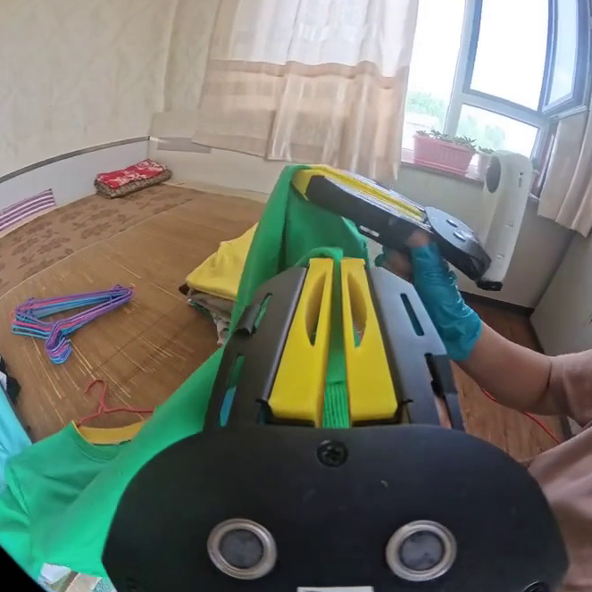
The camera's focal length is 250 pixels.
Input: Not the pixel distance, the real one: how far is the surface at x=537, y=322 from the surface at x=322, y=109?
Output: 2.4 m
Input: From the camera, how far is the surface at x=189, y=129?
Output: 1.9 m
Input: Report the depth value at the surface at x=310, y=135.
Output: 1.5 m
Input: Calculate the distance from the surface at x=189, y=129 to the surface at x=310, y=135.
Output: 1.2 m
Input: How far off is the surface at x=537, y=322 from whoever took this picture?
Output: 1.5 m
